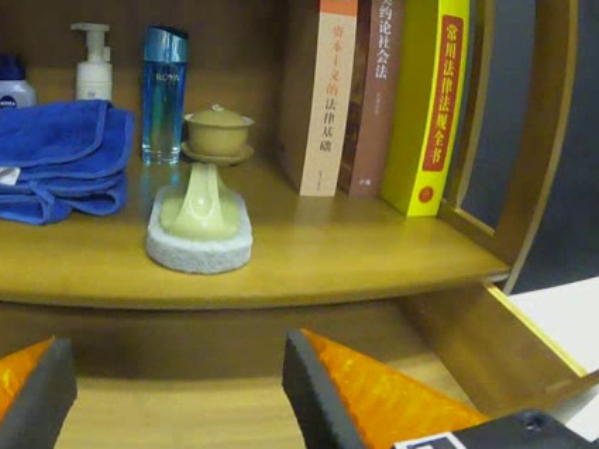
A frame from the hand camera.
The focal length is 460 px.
Tell me the distance from the camera to the folded blue towel at <28, 161>. [mm] No need to be exact. Return JSON.

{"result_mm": 330}

Along the viewing direction, how far away is the countertop at <329, 252> (mm)? No need to be exact. Return JSON.

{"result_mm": 369}

How far is the scrubber at <199, 224> from where the picture was taken (mm)? No need to be exact. Return JSON.

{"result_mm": 304}

The drawer at <161, 407> is how far from the camera (mm)? No need to be exact. Return JSON.

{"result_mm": 330}

I'd like the distance from the camera to the lidded cup at <220, 131>. [mm] No need to be exact. Return JSON.

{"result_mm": 517}

distance the tall blue bottle at <164, 92> and the lidded cup at <220, 131>
[mm] No need to be exact. Return JSON.

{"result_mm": 85}

What distance separates the tall blue bottle at <164, 92> from the camera (mm)? No need to be exact. Return JSON.

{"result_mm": 496}

